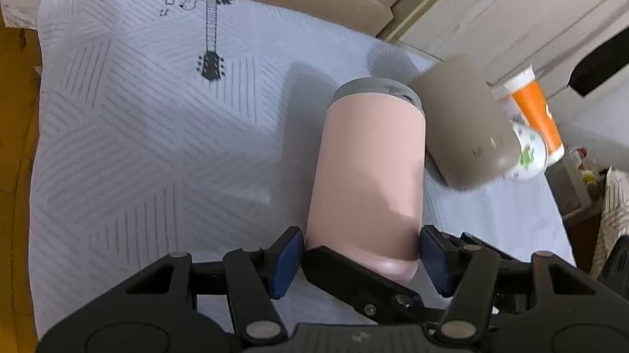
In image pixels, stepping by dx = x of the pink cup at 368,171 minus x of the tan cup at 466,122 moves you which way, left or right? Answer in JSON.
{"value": "left"}
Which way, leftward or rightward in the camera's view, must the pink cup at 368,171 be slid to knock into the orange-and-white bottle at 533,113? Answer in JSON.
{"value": "rightward"}
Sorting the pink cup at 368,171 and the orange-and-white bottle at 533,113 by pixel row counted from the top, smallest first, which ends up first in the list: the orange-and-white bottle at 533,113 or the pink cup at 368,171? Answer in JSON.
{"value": "the orange-and-white bottle"}
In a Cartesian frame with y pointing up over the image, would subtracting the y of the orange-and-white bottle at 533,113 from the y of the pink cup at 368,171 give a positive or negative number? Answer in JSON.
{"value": "negative"}
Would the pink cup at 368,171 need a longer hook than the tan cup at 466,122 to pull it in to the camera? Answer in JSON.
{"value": "no"}
